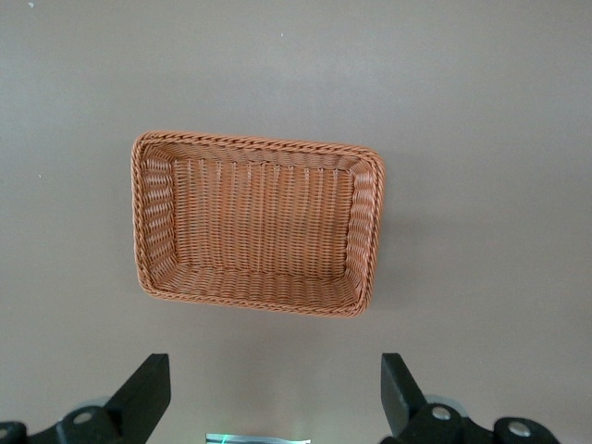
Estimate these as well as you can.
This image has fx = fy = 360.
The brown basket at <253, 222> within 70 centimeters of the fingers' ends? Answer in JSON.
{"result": true}
